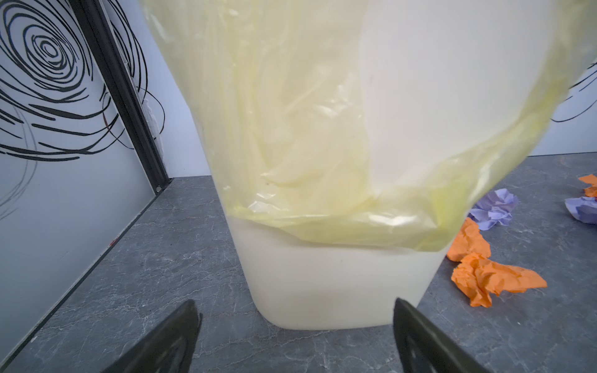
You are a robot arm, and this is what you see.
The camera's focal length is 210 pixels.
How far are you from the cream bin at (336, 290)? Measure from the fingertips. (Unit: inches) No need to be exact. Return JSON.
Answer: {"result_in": 3}
